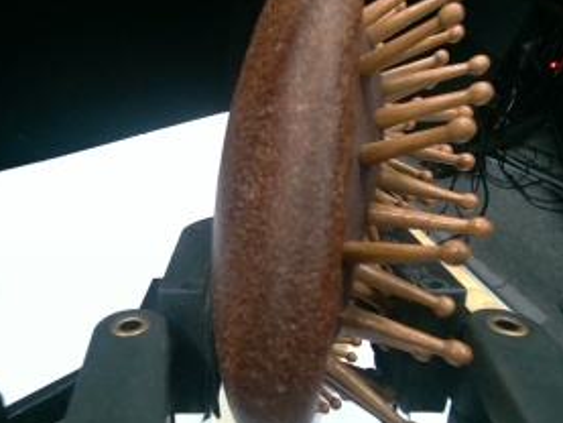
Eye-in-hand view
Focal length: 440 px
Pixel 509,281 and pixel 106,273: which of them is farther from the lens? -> Pixel 509,281 is deeper.
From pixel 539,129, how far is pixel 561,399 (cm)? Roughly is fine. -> About 219 centimetres apart.
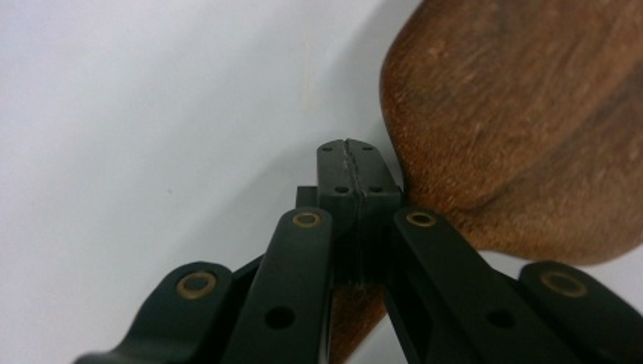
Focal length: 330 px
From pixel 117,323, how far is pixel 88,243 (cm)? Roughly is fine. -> About 3 centimetres apart.
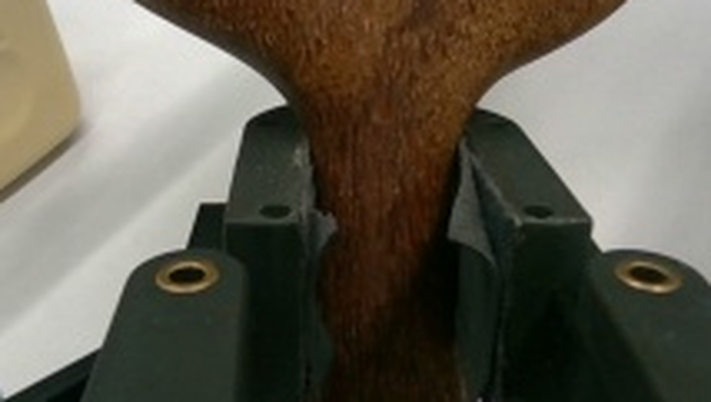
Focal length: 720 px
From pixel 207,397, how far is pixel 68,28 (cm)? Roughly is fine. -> About 34 centimetres apart.
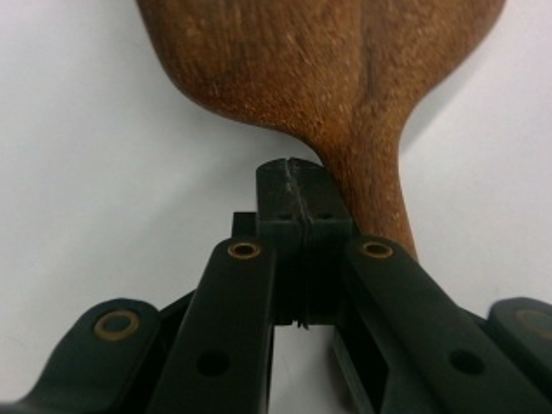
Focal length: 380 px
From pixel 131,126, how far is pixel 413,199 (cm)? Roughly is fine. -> About 9 centimetres apart.
